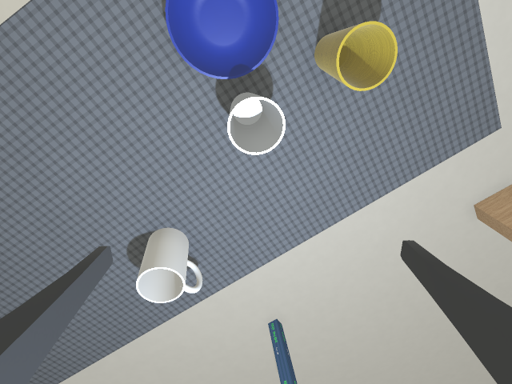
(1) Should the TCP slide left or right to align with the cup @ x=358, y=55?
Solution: right
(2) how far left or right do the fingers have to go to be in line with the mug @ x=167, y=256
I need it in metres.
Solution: left by 0.131 metres
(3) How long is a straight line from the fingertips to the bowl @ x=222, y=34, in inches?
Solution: 14.7 inches
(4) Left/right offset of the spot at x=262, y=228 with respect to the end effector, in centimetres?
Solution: right by 1.4 centimetres
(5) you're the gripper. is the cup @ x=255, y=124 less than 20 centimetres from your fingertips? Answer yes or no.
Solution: no
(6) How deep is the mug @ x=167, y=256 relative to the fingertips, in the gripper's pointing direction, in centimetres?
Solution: 30.4 centimetres
